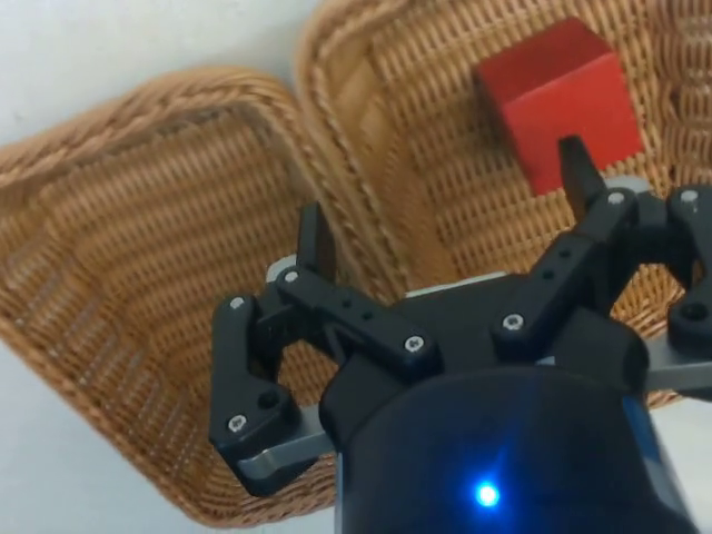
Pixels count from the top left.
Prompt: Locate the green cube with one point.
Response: Not in the image

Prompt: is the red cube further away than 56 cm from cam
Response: No

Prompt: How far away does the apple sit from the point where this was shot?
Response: No apple in view

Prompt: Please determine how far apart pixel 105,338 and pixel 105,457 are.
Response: 15.9 cm

